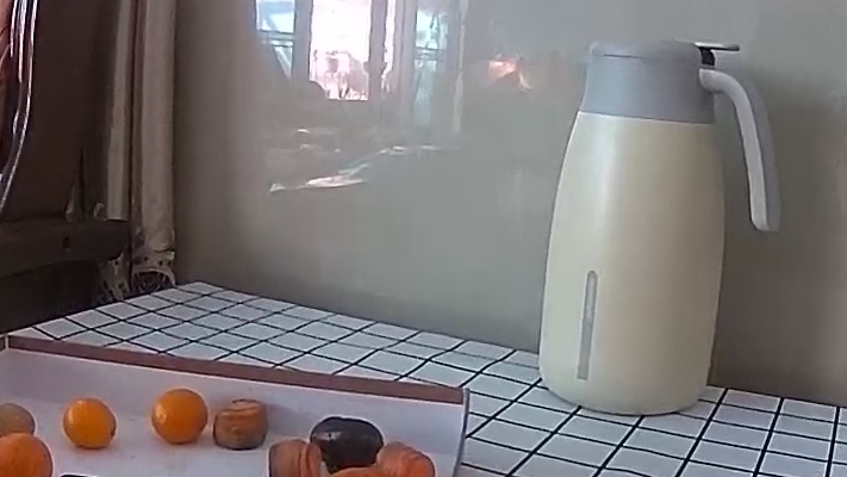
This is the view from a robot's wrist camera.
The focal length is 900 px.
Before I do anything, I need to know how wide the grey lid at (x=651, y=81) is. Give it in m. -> That'd be about 0.055 m.
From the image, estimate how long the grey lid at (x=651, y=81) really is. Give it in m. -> Somewhere around 0.086 m.
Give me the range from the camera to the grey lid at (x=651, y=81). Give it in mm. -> Estimated at 620 mm.
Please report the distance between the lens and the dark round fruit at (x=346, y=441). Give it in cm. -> The camera is 51.1 cm from the dark round fruit at (x=346, y=441).
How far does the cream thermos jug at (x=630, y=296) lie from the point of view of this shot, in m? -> About 0.638 m from the camera.
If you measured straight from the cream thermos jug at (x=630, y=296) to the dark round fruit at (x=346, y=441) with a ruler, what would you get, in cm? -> Estimated: 24.0 cm.
